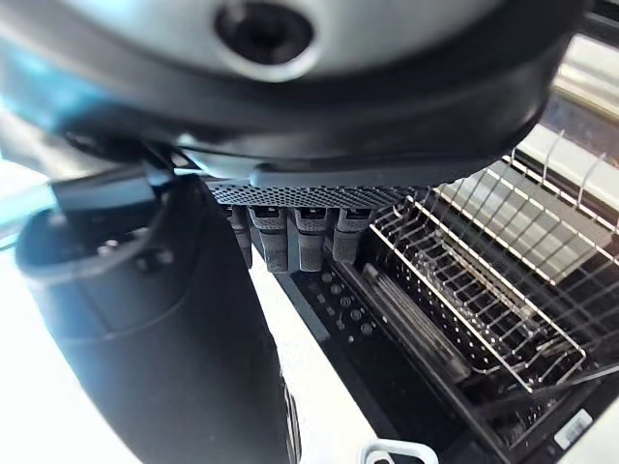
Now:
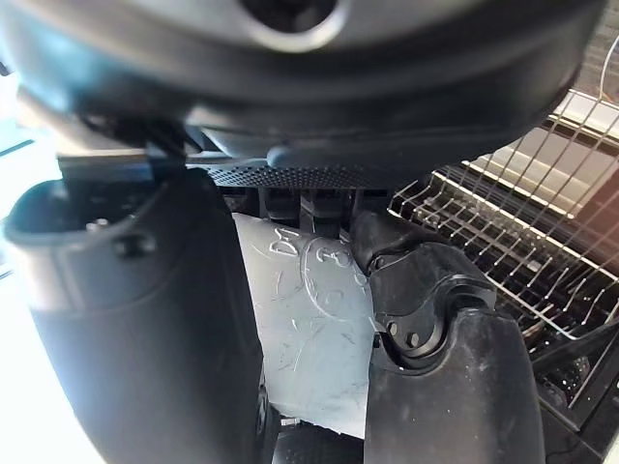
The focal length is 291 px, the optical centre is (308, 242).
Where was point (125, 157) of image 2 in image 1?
moved
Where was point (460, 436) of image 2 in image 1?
out of view
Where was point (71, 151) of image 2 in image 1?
moved
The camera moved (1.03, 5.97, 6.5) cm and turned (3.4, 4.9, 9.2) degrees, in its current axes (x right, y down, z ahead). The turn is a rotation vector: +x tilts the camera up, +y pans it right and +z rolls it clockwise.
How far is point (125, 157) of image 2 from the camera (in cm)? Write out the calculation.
Same point in image 1: it moved, so can't triangulate
Depth ≈ 5.1 cm
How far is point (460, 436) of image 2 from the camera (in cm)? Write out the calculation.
Same point in image 1: out of view, so can't triangulate
Depth ≈ 7.0 cm
